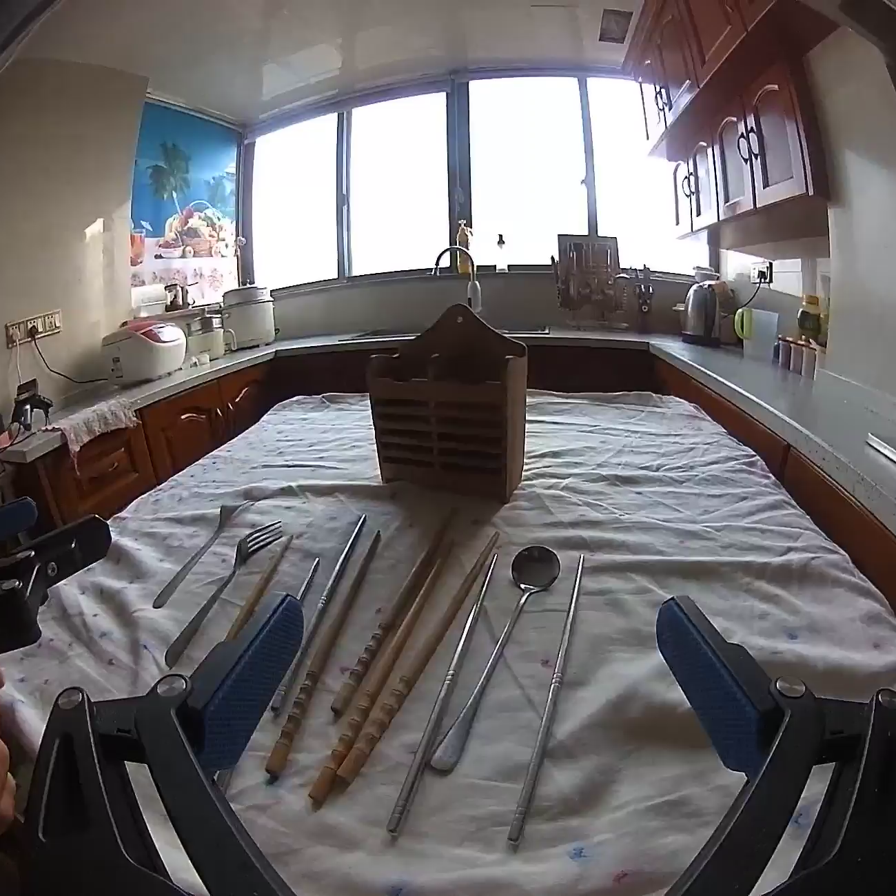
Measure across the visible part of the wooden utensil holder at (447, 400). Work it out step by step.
Actual size ≈ 19.0 cm
Edge pixels: (443, 489), (449, 308)
Size in the image = sqrt((449 - 443)^2 + (489 - 308)^2) = 181 px
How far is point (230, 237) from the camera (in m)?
1.906
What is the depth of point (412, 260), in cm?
202.7
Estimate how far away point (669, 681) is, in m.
0.193
